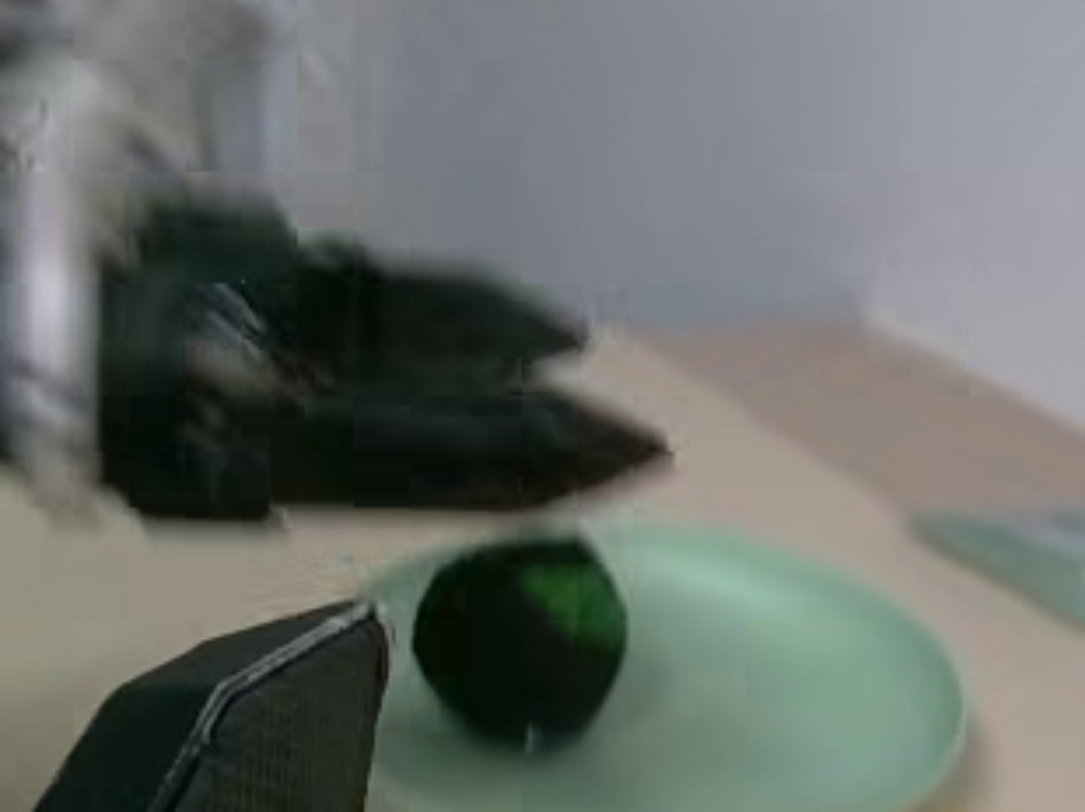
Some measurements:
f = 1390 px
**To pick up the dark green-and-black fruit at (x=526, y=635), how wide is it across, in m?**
0.058

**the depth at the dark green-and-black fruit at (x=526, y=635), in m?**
0.381

